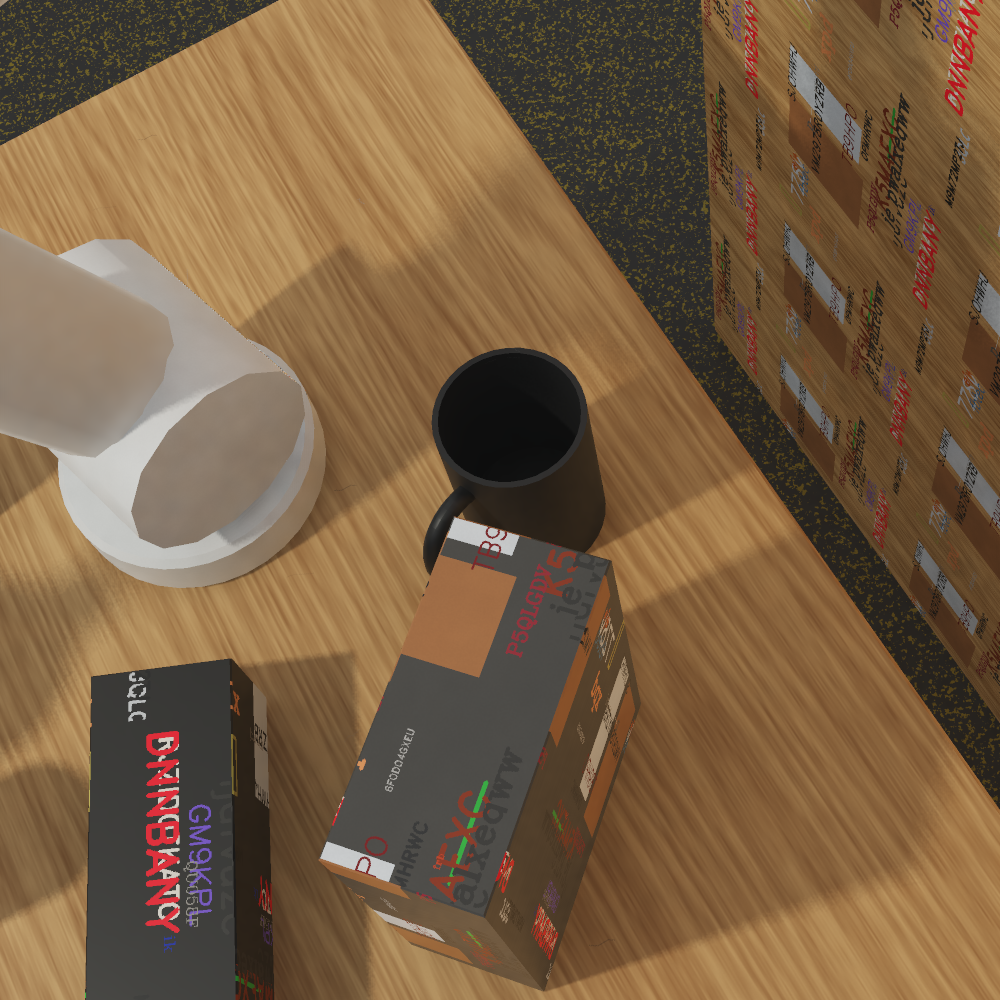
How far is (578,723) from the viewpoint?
0.687 metres

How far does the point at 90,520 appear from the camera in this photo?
0.881 meters

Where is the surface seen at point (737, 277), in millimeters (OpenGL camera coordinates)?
(224, 210, -1577)

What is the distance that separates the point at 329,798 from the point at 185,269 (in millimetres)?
335

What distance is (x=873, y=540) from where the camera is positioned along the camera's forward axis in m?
1.611

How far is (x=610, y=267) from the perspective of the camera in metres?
0.942

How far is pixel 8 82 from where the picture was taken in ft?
6.628

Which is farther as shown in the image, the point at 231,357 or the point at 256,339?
the point at 256,339

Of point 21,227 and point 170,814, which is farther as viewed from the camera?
point 21,227

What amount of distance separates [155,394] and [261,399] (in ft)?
0.182

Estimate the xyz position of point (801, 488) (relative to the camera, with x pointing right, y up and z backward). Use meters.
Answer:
(0.300, 0.011, -1.661)

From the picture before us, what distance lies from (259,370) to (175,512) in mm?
84

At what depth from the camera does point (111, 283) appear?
2.566ft

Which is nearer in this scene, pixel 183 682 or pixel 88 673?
pixel 183 682

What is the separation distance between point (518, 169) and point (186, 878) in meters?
0.452

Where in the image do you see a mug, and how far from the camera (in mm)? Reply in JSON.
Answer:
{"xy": [516, 440], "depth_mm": 887}

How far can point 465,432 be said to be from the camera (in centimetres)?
84.5

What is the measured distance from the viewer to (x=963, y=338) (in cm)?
115.7
